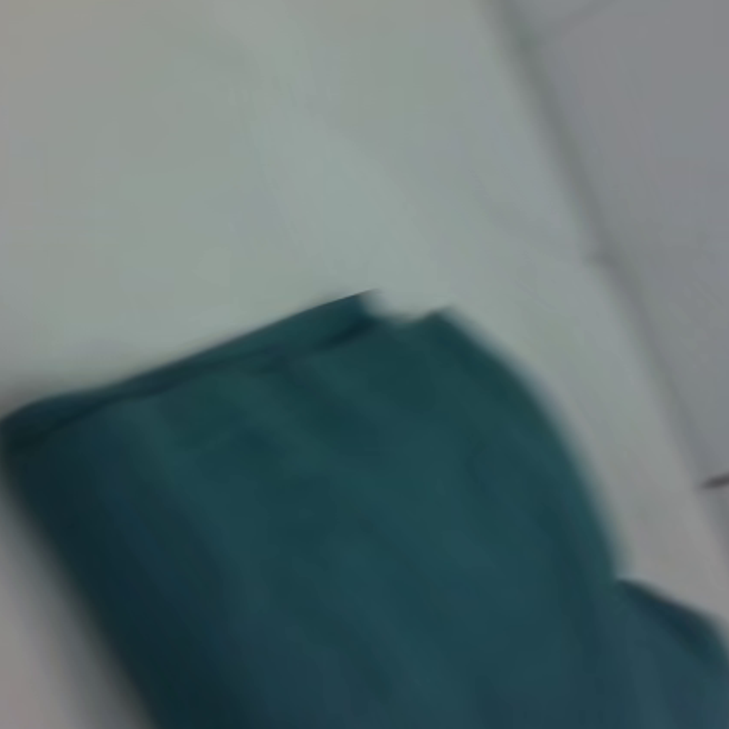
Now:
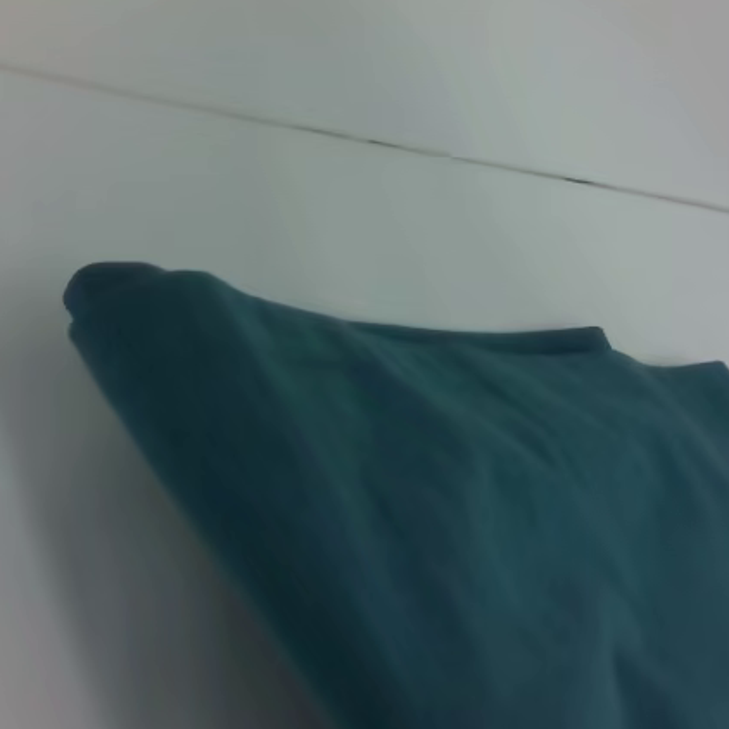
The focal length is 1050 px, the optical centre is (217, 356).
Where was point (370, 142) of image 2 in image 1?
out of view
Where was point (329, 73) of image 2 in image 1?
out of view
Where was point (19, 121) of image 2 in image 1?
out of view
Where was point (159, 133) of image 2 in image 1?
out of view
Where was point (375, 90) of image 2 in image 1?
out of view
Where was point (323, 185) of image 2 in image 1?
out of view
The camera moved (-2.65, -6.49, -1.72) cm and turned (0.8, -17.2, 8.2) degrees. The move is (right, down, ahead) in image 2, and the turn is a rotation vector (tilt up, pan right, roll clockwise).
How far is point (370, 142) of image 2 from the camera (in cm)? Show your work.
Match in image 1: out of view, so can't triangulate
Estimated depth: about 37.6 cm
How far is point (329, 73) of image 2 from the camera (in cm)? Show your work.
Match in image 1: out of view, so can't triangulate
Estimated depth: about 38.2 cm
